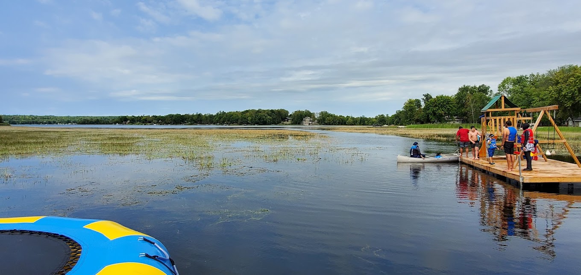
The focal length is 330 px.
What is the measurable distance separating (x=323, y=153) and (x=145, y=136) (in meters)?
38.2

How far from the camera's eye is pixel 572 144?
29.5 meters

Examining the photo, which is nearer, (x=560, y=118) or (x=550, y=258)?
(x=550, y=258)

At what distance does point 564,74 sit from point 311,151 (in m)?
59.1

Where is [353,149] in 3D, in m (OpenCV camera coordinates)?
(5.73, 1.07, 29.75)

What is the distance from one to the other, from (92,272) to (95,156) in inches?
896

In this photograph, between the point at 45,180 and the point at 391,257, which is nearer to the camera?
the point at 391,257

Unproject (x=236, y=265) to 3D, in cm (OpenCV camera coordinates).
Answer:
(-110, 260, 662)

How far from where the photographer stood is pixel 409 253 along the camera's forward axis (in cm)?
700

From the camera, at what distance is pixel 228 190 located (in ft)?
41.8

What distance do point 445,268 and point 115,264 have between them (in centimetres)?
577

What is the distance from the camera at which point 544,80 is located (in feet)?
258

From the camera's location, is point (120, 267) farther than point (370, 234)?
No

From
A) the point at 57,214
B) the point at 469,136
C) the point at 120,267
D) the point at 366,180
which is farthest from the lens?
the point at 469,136

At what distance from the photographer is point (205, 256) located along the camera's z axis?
22.9 feet

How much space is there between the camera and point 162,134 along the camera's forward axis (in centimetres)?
5938

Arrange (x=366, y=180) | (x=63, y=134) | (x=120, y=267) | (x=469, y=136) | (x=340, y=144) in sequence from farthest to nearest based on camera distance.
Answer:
(x=63, y=134)
(x=340, y=144)
(x=469, y=136)
(x=366, y=180)
(x=120, y=267)

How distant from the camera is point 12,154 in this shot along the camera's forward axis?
24.0 meters

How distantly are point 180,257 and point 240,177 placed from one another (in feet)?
27.9

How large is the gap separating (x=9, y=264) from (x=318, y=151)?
23.3m

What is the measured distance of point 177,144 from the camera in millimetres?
34156

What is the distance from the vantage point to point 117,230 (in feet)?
19.0

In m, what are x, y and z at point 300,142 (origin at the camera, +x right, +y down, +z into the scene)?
(1.23, 0.58, 38.44)
